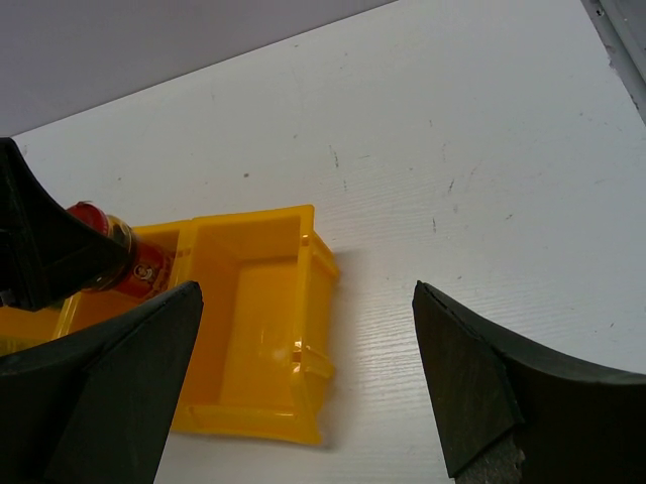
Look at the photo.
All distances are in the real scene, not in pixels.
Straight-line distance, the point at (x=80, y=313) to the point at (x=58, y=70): 42.7 cm.
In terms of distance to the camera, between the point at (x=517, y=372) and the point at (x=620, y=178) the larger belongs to the point at (x=620, y=178).
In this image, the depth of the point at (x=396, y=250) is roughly 36.7 cm.
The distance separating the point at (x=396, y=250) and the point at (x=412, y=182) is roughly 7.5 cm.
